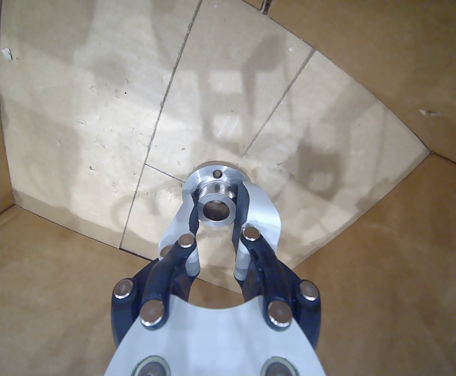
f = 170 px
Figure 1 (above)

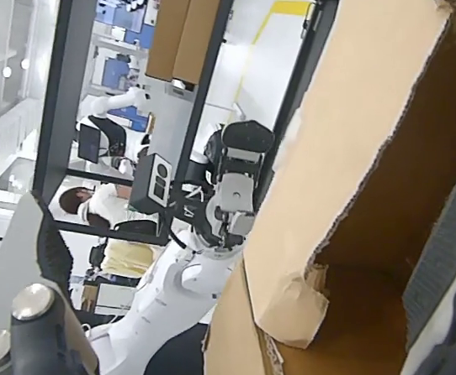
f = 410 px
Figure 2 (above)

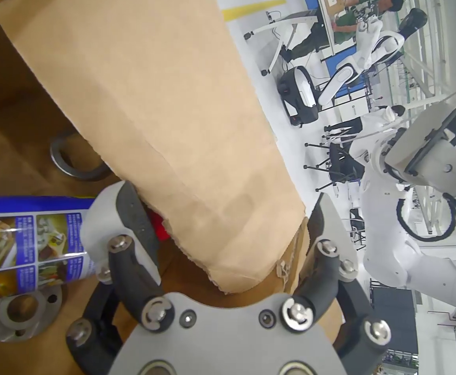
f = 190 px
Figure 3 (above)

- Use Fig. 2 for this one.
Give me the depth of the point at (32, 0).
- 539cm
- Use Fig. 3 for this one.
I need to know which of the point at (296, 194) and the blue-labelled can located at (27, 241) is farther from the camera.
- the point at (296, 194)
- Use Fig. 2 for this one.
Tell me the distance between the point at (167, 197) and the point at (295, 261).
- 27cm
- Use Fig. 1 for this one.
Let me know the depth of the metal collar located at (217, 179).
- 12cm
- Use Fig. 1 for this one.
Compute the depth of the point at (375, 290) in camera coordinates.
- 11cm
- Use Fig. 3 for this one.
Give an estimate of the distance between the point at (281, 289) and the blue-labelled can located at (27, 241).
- 17cm
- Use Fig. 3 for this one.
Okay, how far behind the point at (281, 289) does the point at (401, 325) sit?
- 325cm
